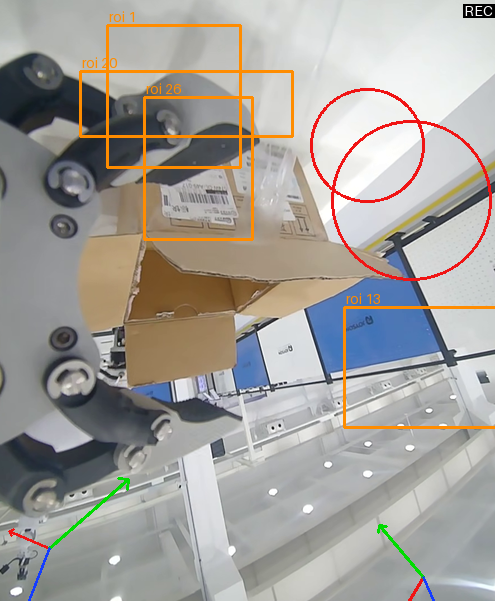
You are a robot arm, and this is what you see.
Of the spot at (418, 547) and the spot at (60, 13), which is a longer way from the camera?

The spot at (418, 547)

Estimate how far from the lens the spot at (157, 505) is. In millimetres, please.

5620 mm

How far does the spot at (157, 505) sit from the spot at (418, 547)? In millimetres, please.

4852 mm

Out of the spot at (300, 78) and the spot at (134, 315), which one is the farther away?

The spot at (134, 315)

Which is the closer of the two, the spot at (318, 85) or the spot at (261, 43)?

The spot at (261, 43)

